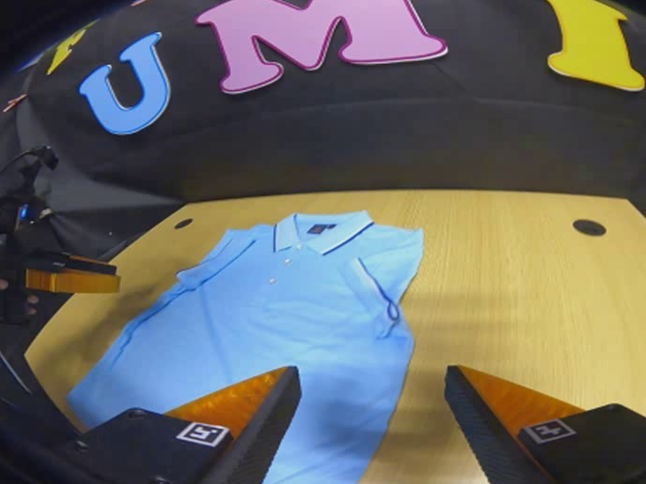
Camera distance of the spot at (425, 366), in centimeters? 23.7 centimeters
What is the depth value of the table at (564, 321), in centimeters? 21.8 centimeters
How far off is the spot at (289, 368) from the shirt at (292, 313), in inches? 8.3 inches
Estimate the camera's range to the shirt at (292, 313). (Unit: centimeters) 34.5 centimeters
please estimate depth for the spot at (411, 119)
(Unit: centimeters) 43.2 centimeters
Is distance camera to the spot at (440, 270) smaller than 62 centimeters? yes
